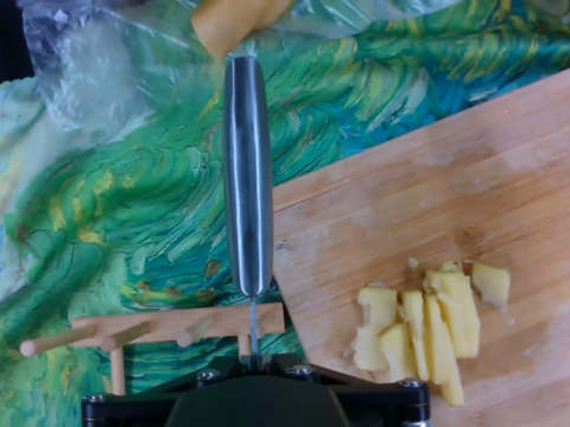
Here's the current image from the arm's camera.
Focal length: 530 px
the spot at 531,403 depth estimate ... 38.2 cm
dist the spot at 106,95 to the spot at 159,45 ... 5.5 cm
the spot at 430,377 distance to camera ... 36.0 cm
